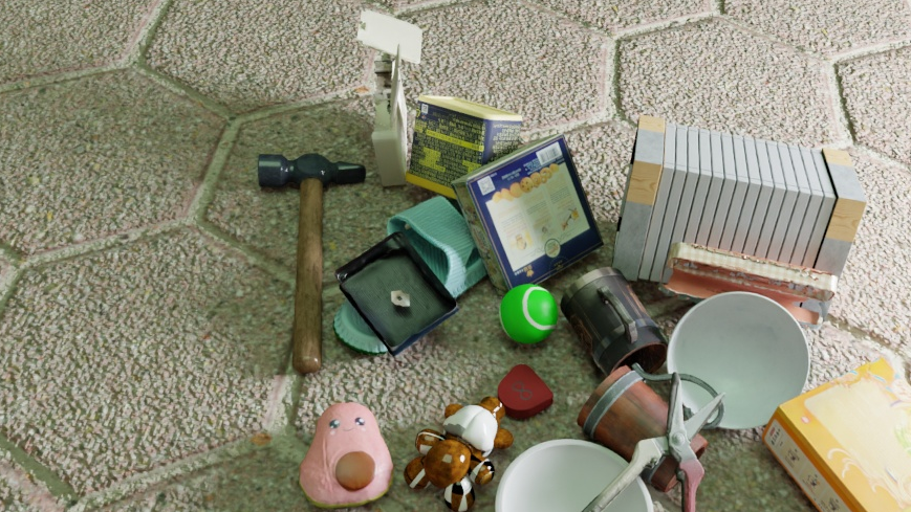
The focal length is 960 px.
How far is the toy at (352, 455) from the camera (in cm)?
93.1
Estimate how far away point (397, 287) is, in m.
1.012
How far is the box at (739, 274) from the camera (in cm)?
103.6
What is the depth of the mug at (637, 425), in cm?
96.1
